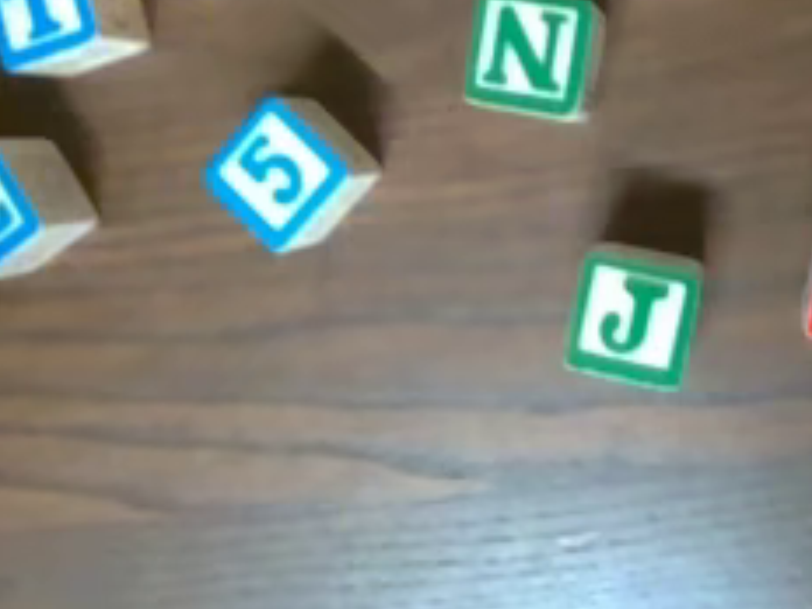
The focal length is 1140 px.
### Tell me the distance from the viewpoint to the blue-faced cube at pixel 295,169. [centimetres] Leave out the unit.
29.5

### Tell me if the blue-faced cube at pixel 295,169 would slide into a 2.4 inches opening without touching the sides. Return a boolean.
True

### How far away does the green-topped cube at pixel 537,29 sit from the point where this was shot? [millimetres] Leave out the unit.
281

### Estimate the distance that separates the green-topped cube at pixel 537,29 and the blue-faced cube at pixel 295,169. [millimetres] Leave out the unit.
72

